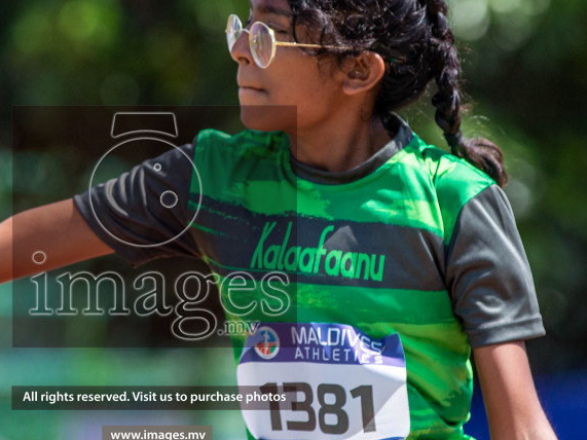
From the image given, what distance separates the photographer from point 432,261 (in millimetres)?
5540

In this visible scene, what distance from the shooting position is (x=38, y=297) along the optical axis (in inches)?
344

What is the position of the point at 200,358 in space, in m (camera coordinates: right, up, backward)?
(-0.60, -0.90, -22.69)

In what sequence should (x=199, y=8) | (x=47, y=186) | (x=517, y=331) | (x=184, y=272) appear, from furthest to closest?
(x=47, y=186), (x=199, y=8), (x=184, y=272), (x=517, y=331)

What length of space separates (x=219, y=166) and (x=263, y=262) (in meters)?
0.23

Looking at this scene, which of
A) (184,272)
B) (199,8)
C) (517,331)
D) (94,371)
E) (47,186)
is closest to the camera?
(517,331)

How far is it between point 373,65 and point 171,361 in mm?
16772

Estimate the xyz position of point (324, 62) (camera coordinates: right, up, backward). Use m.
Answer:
(0.05, 0.26, -5.69)

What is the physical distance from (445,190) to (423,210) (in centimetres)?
6

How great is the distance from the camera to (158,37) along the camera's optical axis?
47.9 ft

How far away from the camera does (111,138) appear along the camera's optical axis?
12.4m

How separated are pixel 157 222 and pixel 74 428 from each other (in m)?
24.6

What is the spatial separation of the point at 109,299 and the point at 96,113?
1746 millimetres

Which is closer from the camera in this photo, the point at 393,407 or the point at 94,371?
the point at 393,407

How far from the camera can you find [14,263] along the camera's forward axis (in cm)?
581

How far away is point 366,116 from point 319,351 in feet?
1.49

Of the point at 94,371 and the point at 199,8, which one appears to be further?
the point at 94,371

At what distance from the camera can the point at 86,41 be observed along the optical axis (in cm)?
1401

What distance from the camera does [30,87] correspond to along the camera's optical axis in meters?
14.7

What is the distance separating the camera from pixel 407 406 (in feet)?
18.1

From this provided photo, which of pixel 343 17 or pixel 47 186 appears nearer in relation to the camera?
pixel 343 17

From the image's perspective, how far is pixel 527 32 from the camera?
45.7 ft

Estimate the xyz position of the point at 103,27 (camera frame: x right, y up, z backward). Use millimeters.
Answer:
(-767, 778, -14073)
